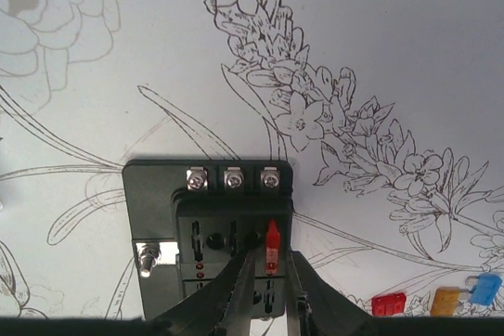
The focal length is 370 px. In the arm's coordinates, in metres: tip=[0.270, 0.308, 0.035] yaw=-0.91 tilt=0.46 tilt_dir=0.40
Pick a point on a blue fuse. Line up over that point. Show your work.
Blue fuse: pixel (485, 286)
Going straight down, the gripper lands at: (260, 258)
Offset right in the picture ≈ 0.127 m
Offset up in the picture ≈ -0.043 m
Picture right, in the arm's axes = (cos(yaw), sin(yaw)) = (cos(-0.91), sin(-0.91)) = (0.614, -0.790)
Picture up, in the arm's axes = (-sin(yaw), cos(yaw)) = (0.790, 0.614)
Move = offset right × picture right + offset up × picture up = 0.127 × (0.614, -0.790) + (-0.043) × (0.790, 0.614) = (0.044, -0.127) m
Target = tip + move = (0.270, 0.308) + (0.044, -0.127) = (0.314, 0.181) m
Length of the move = √(0.044² + (-0.127)²) = 0.134 m
Lined up already (within 0.02 m)? 0.134 ≥ 0.02, so no
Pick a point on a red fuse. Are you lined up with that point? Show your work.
Red fuse: pixel (273, 236)
Going straight down, the gripper lands at: (260, 258)
Offset right in the picture ≈ 0.005 m
Offset up in the picture ≈ 0.010 m
Picture right, in the arm's axes = (cos(yaw), sin(yaw)) = (cos(-0.91), sin(-0.91)) = (0.614, -0.790)
Picture up, in the arm's axes = (-sin(yaw), cos(yaw)) = (0.790, 0.614)
Move = offset right × picture right + offset up × picture up = 0.005 × (0.614, -0.790) + 0.010 × (0.790, 0.614) = (0.011, 0.002) m
Target = tip + move = (0.270, 0.308) + (0.011, 0.002) = (0.281, 0.310) m
Length of the move = √(0.011² + 0.002²) = 0.011 m
Lined up (within 0.02 m)? 0.011 < 0.02, so yes
